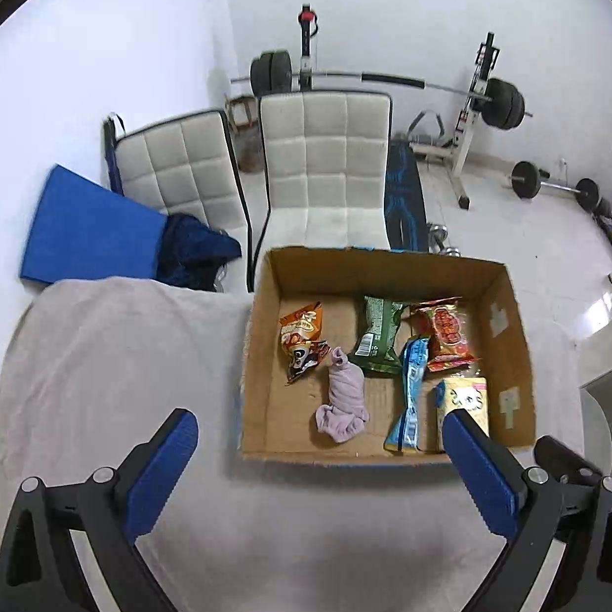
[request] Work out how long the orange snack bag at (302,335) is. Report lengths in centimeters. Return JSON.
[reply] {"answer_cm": 8}
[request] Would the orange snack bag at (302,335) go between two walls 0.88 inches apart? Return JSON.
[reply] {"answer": false}
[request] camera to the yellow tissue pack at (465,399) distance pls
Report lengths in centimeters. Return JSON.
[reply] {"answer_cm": 34}
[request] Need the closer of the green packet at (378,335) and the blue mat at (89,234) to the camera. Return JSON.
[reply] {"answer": "green packet"}
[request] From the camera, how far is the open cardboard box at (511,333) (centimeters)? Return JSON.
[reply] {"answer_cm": 34}
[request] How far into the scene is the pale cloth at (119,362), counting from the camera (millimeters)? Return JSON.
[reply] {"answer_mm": 420}
